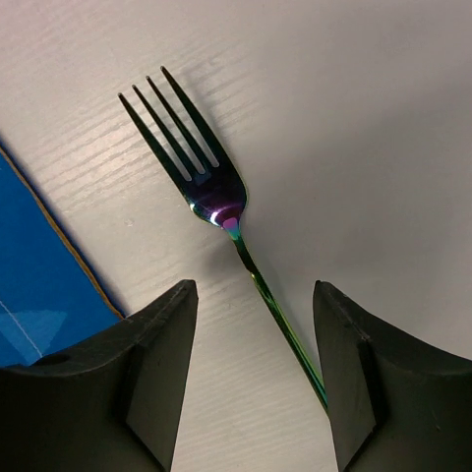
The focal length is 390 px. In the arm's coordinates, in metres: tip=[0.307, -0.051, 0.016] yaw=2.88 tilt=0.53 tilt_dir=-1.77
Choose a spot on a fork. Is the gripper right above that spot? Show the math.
Fork: pixel (213, 189)
Spot straight below the gripper: (254, 275)
Gap right in the picture ~ -0.015 m
Gap up in the picture ~ 0.036 m
Picture right, in the arm's axes = (cos(yaw), sin(yaw)) = (cos(2.88), sin(2.88)) = (-0.966, 0.259)
Picture up, in the arm's axes = (-sin(yaw), cos(yaw)) = (-0.259, -0.966)
Move = gap right * picture right + gap up * picture up = -0.015 * (-0.966, 0.259) + 0.036 * (-0.259, -0.966) = (0.005, -0.039) m
Target = tip + move = (0.307, -0.051) + (0.005, -0.039) = (0.312, -0.090) m
Length of the move = sqrt(0.005**2 + (-0.039)**2) = 0.039 m
Lined up (within 0.02 m)? 0.039 >= 0.02, so no
